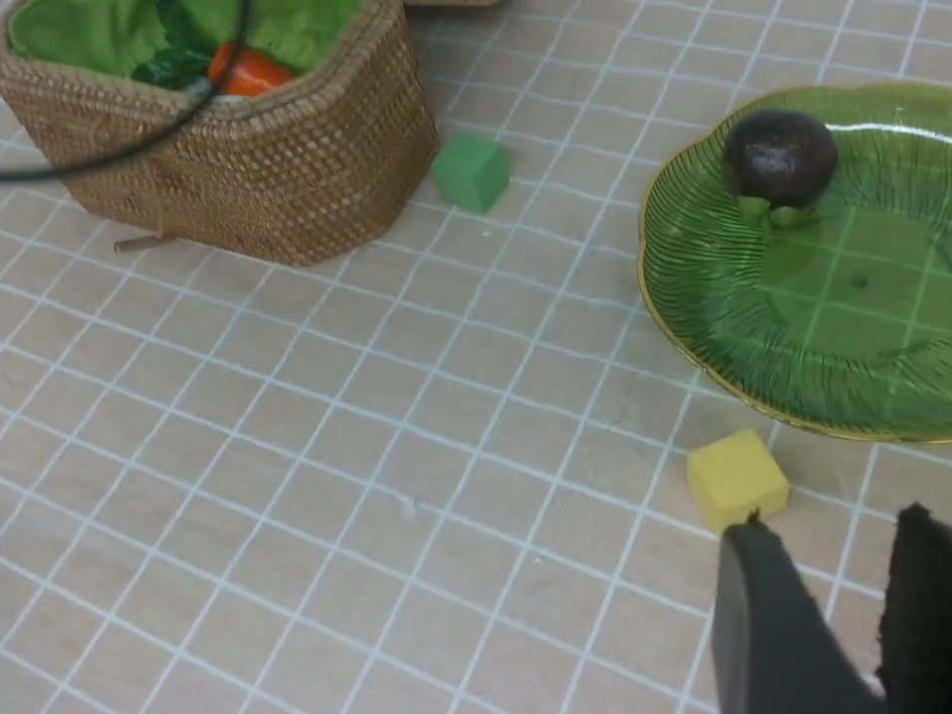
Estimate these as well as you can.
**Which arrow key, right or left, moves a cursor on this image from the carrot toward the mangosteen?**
Right.

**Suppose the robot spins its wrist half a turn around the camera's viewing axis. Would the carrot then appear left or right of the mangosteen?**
Right.

